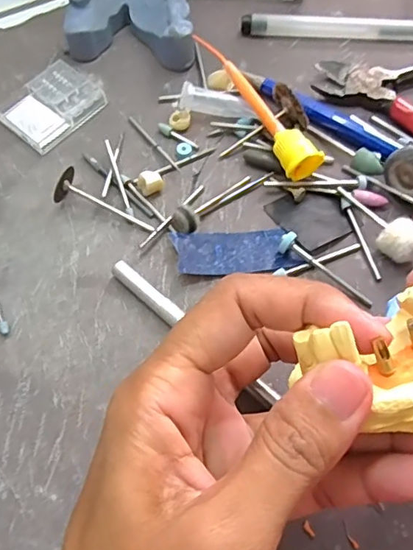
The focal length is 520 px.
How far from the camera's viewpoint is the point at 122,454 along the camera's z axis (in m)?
0.132

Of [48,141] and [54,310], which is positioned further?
[48,141]

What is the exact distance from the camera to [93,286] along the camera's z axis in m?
0.223

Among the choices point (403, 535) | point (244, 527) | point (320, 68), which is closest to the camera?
point (244, 527)

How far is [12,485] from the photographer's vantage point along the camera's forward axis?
0.605ft

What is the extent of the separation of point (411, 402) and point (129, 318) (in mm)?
122

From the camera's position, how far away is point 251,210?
243 millimetres

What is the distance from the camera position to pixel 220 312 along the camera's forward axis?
0.477 ft

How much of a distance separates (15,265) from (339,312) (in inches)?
5.85

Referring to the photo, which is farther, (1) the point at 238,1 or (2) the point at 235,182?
(1) the point at 238,1

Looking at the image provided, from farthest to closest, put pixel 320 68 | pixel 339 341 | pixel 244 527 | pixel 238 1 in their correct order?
pixel 238 1 → pixel 320 68 → pixel 339 341 → pixel 244 527

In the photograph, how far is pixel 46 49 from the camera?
286 mm

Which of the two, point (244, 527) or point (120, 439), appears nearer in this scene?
point (244, 527)

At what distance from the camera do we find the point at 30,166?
25.2cm

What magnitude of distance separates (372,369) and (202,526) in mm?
62

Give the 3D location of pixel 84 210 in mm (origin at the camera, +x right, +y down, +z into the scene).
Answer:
(-56, -29, 240)

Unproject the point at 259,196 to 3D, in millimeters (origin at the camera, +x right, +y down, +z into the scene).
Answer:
(24, -36, 246)

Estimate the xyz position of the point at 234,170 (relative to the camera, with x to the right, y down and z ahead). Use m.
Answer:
(0.013, -0.049, 0.252)

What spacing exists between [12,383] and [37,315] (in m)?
0.030

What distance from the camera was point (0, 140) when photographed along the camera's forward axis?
10.13 inches

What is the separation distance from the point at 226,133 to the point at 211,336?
14.4cm

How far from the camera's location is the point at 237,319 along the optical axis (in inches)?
5.71

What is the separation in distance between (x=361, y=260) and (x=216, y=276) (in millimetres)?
65
